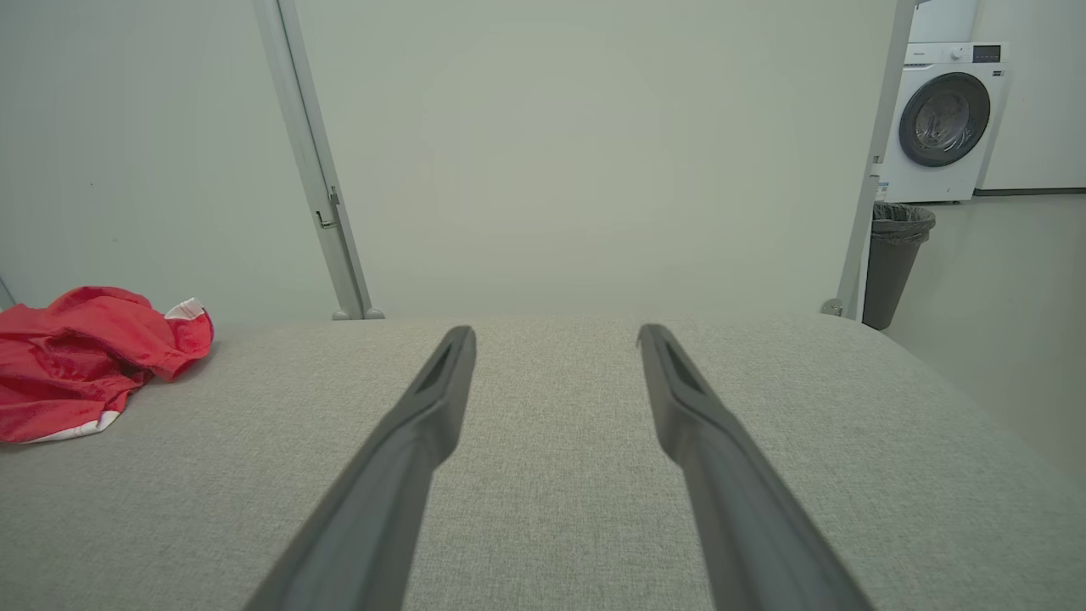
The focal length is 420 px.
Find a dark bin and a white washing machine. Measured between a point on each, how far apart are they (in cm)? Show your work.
Dark bin: pixel (899, 255), depth ≈ 96.3 cm
White washing machine: pixel (942, 124), depth ≈ 190.6 cm
Gap across the image ≈ 129.0 cm
Depth gap = 190.6 − 96.3 = 94.3 cm
Straight-line distance = √(gap across the image² + depth gap²) = √(129.0² + 94.3²) = 159.8 cm
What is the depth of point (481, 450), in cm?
28.2
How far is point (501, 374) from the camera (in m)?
0.37
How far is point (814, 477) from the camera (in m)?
0.25
